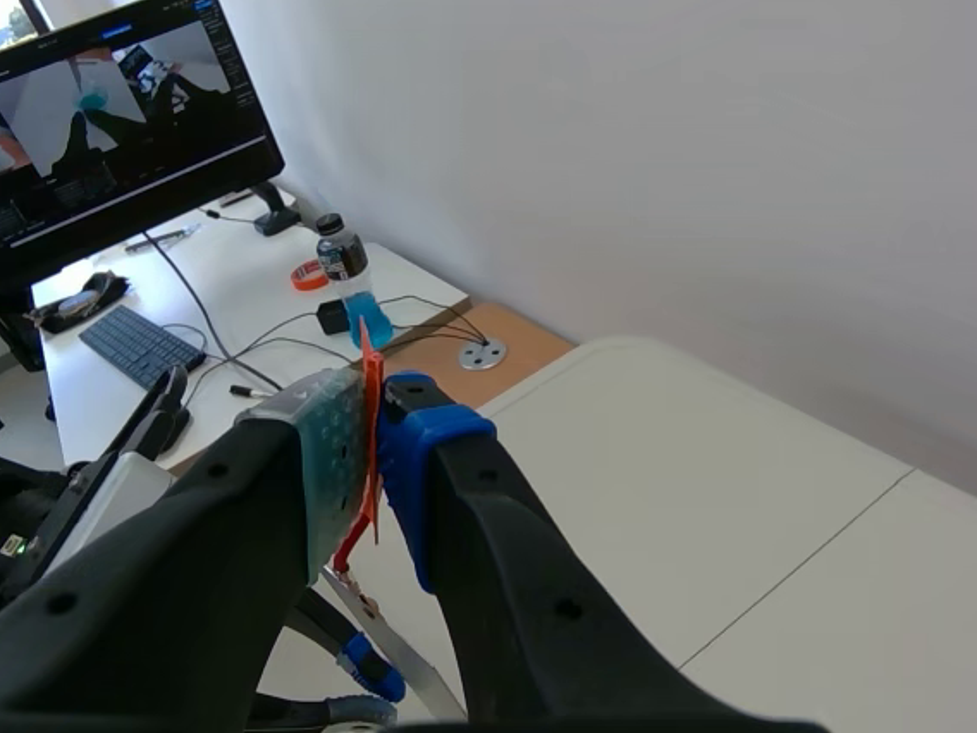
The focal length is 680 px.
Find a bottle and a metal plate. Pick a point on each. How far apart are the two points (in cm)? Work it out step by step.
Bottle: pixel (343, 255), depth ≈ 99.4 cm
Metal plate: pixel (475, 358), depth ≈ 101.2 cm
Difference in the image plane ≈ 24.8 cm
Depth difference = 101.2 − 99.4 = 1.8 cm
Total distance = √(difference in the image plane² + depth difference²) = √(24.8² + 1.8²) = 24.9 cm
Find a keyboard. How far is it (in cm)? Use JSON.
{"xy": [124, 338], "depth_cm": 133.4}
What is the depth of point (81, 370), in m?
1.299
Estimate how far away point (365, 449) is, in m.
0.127
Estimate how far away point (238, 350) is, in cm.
119.8
